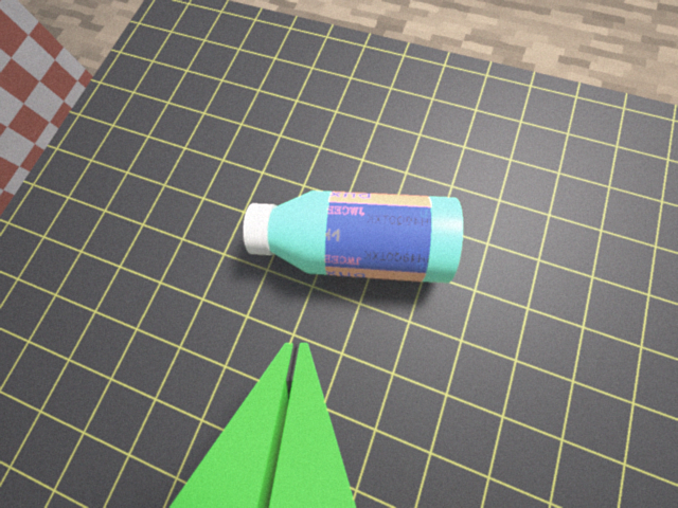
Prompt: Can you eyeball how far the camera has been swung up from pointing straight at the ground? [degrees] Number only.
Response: 16

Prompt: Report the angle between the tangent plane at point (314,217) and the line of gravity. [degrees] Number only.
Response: 89

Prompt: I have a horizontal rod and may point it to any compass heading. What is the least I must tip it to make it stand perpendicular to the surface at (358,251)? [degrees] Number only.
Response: 51

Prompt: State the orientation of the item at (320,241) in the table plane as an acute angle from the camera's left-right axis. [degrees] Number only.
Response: 5

